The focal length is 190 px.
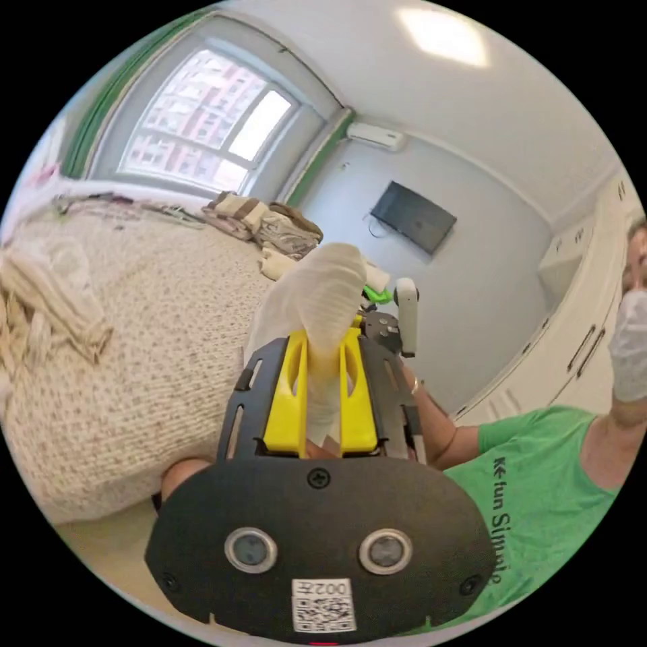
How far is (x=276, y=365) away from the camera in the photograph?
0.091m

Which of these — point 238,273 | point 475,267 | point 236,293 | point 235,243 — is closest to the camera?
point 236,293

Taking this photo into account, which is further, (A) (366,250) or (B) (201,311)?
(A) (366,250)

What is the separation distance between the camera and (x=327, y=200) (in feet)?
7.889

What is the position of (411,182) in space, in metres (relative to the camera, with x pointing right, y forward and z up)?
(1.063, 1.827, 1.836)

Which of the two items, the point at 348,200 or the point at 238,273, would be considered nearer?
the point at 238,273

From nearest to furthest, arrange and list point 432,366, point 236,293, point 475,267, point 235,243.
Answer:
point 236,293 < point 235,243 < point 475,267 < point 432,366

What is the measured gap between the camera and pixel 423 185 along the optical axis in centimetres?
176.3

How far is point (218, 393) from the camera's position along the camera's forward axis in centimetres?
30.2

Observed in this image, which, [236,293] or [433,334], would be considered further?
[433,334]

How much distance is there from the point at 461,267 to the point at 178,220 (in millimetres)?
2548

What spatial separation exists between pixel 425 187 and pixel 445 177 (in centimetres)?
30.4

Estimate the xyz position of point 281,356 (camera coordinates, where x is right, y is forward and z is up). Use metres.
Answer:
(-0.024, 0.096, -0.014)

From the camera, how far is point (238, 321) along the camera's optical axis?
47.5cm

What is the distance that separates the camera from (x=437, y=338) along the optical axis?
2.084 m

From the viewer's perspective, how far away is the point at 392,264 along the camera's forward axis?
216.9cm

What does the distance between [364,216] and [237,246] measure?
1.938m

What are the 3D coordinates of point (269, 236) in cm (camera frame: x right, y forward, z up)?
(-32.6, 97.7, 52.5)

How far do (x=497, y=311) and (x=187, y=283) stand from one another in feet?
8.813

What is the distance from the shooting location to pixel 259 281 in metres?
0.717

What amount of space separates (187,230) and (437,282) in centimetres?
233.8

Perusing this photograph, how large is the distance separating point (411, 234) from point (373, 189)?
0.867 meters

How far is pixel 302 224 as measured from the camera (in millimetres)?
946
